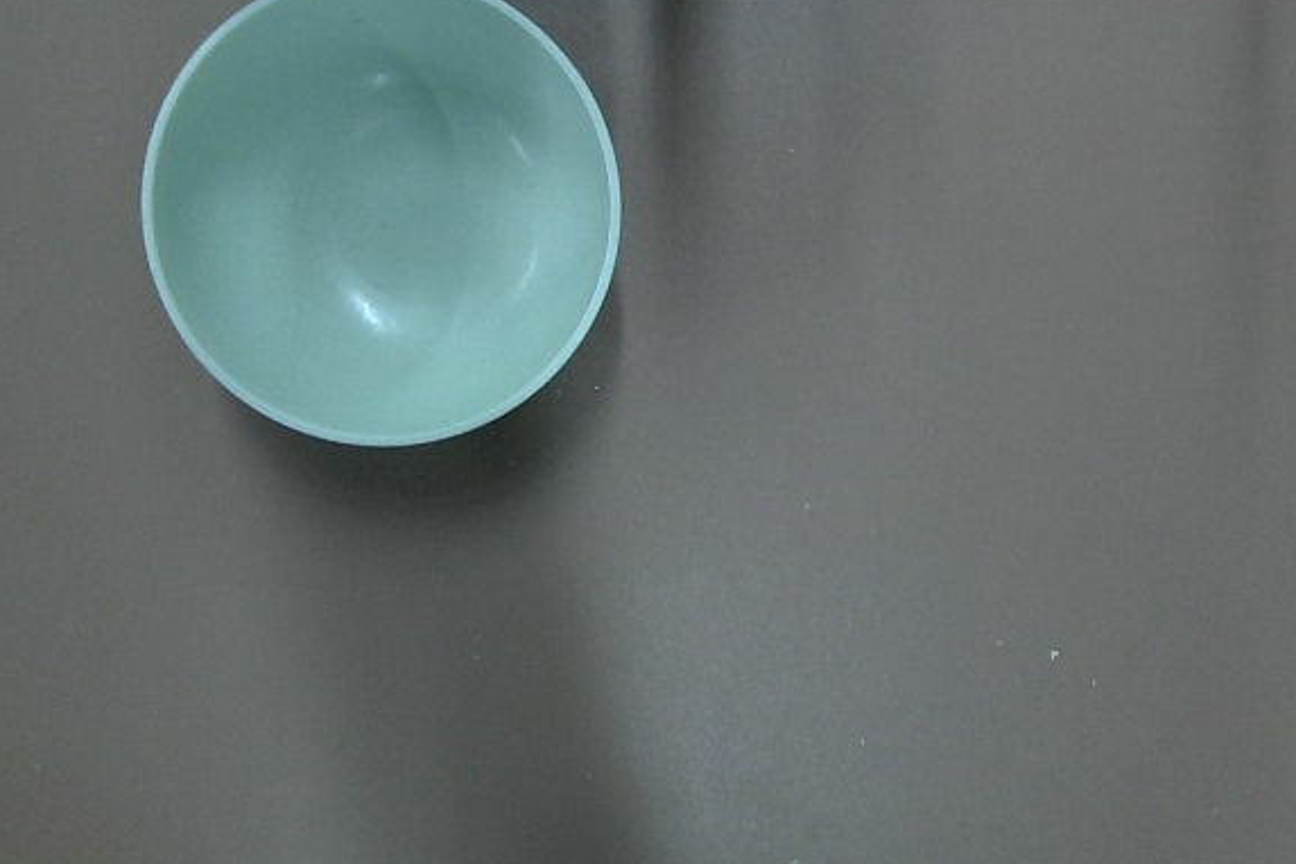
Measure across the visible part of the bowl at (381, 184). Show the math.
True size ≈ 13.4 cm
Edge pixels: (143, 205), (618, 205)
Apparent size = 618 - 143 = 475 px
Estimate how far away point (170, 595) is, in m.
0.354
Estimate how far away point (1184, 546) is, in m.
0.362
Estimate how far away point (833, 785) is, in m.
0.362
